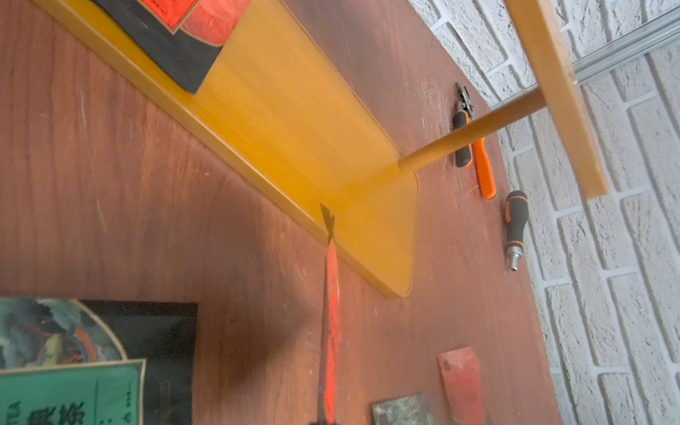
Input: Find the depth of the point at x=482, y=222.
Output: Approx. 494 millimetres.
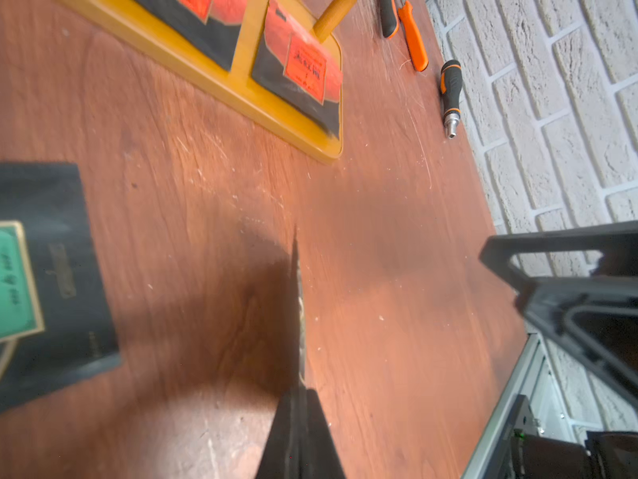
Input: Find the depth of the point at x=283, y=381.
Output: Approx. 152 millimetres.
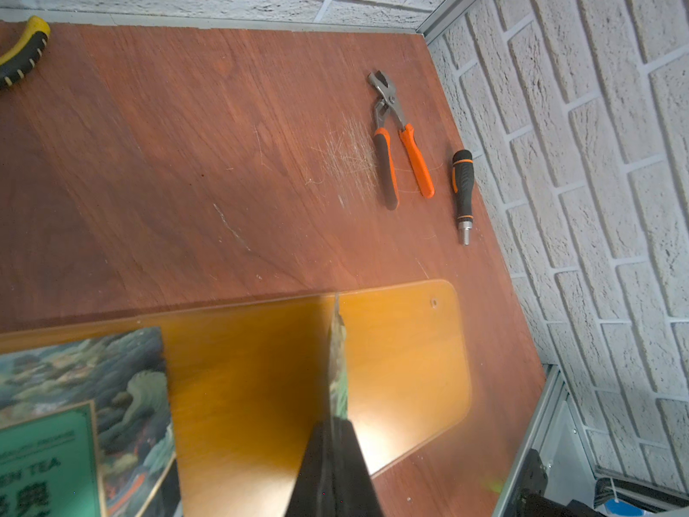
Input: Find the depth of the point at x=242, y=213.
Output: Approx. 284 millimetres.
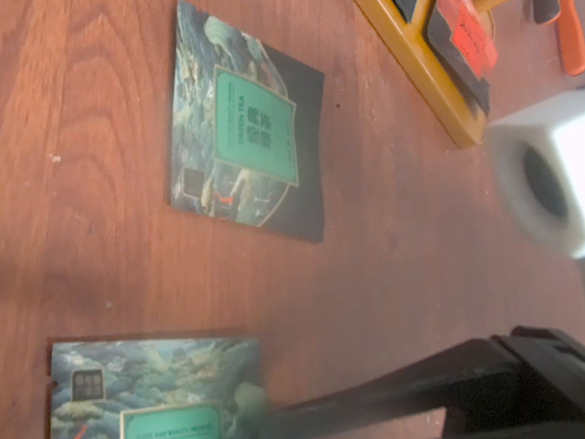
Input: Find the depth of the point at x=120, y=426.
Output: Approx. 131 millimetres.
